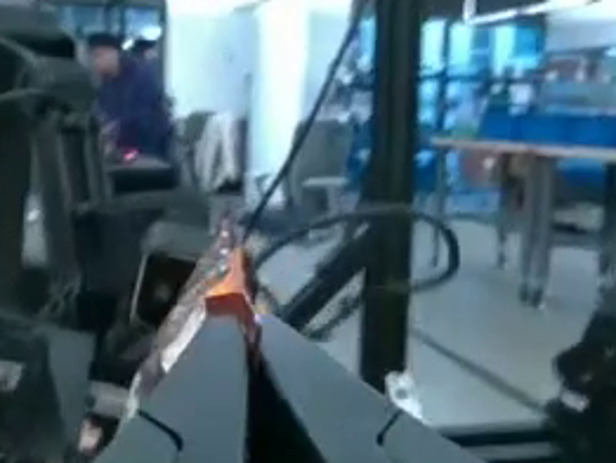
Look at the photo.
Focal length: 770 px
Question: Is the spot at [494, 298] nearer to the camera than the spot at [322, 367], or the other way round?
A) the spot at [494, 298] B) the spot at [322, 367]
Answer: B

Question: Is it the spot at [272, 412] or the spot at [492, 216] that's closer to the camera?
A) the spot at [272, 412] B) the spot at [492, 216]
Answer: A

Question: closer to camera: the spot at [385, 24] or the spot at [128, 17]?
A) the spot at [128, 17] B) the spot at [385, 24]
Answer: B

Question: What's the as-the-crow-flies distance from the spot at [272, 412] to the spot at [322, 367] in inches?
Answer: 0.3 inches

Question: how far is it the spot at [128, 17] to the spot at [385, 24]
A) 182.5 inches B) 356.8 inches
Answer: A

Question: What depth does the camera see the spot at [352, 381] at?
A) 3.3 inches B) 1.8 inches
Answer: A

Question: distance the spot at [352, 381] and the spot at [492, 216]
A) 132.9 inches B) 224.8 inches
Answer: B

